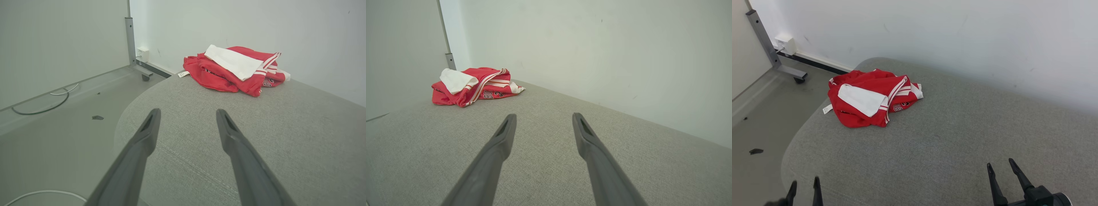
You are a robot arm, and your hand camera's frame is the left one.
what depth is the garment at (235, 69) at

32.7 centimetres

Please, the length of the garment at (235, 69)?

12.9 centimetres

